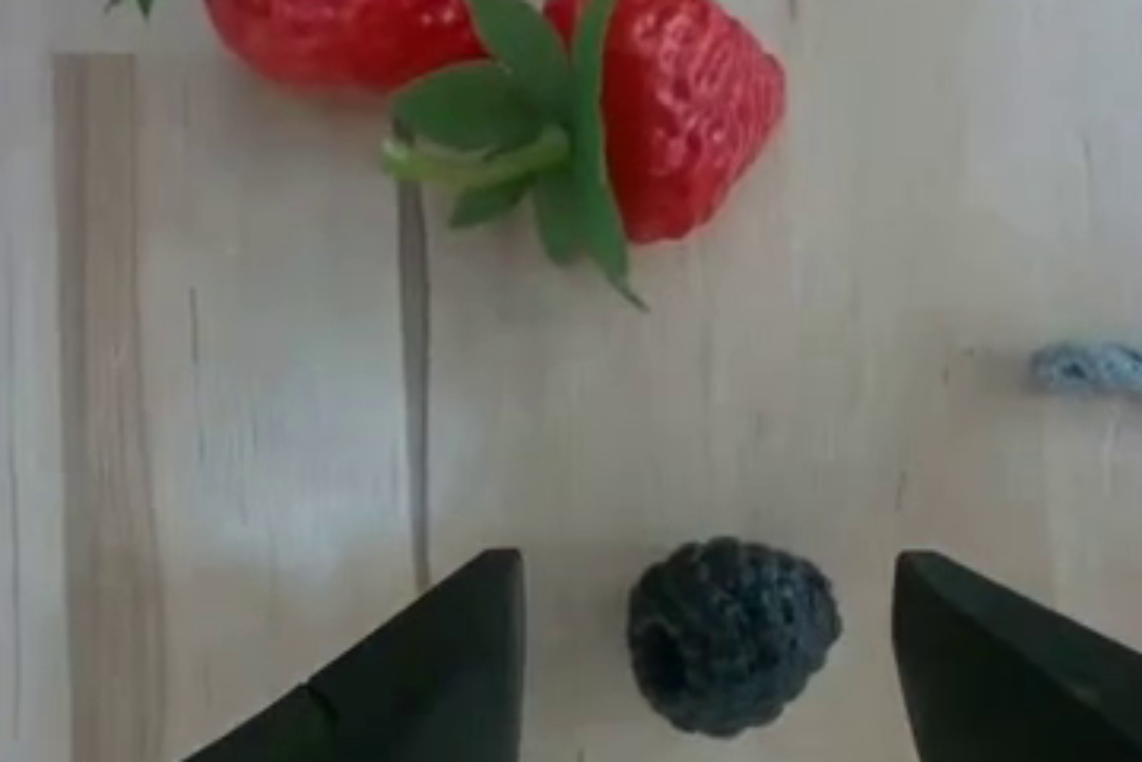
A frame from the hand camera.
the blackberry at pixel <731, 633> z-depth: 11.9 cm.
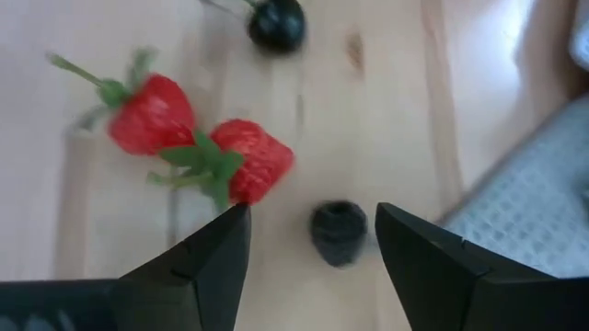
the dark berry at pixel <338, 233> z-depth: 11.6 cm.
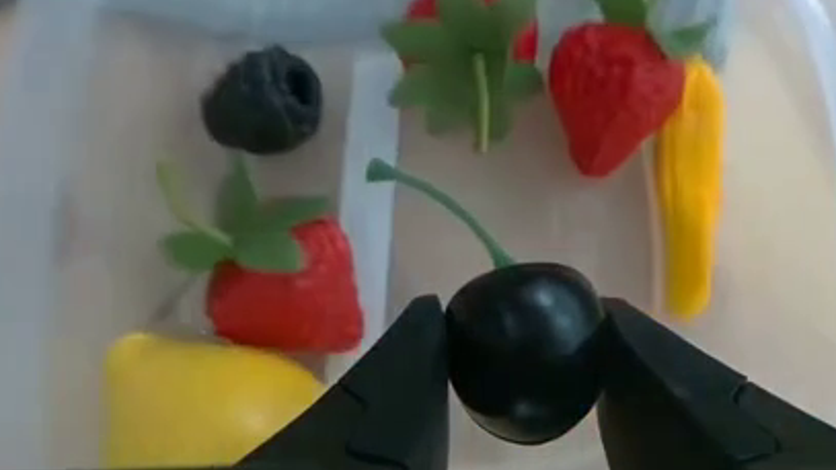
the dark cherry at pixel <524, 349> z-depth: 9.1 cm.
